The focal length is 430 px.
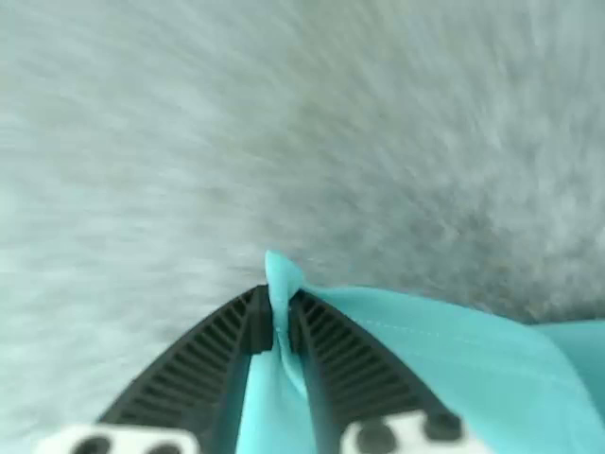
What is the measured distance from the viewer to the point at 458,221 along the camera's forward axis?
0.187m

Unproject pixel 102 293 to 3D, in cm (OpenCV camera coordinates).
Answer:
(-9.7, 3.2, 21.0)

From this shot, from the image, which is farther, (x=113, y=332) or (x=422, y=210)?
(x=113, y=332)

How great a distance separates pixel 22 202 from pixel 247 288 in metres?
0.119

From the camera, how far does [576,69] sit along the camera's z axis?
0.175 meters

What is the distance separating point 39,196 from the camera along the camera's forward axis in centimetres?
20.8

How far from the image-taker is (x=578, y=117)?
0.177 meters

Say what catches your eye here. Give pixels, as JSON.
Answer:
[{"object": "teal shirt", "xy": [444, 350]}]

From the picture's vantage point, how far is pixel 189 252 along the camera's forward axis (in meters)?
0.203

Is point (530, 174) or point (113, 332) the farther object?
point (113, 332)

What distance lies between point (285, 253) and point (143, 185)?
75mm

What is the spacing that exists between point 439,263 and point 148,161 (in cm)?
14.1

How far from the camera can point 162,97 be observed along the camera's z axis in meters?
0.196

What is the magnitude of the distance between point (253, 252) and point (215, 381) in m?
0.110

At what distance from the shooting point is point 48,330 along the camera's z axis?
0.215 metres

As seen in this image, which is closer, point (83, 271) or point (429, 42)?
point (429, 42)

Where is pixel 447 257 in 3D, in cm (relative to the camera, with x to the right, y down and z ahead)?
(6.5, 1.3, 18.9)

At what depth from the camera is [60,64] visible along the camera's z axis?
19.9 centimetres
